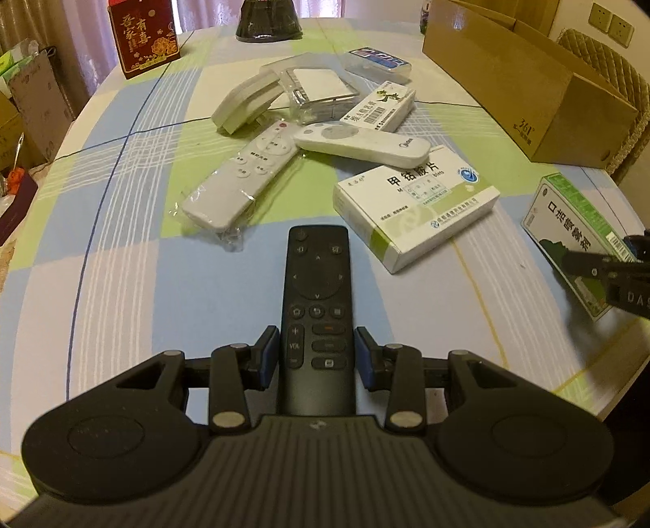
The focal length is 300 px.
Range to the spot at x=448, y=68?
A. 15.6 in B. 8.0 in
A
Range to the spot at x=560, y=206?
A. 2.8 in B. 7.0 in C. 1.8 in D. 4.4 in
B
Range to the spot at x=126, y=185?
A. 20.0 in B. 42.5 in C. 9.5 in
C
Range to the spot at x=309, y=333?
A. 13.0 in B. 5.9 in C. 19.3 in D. 8.8 in
B
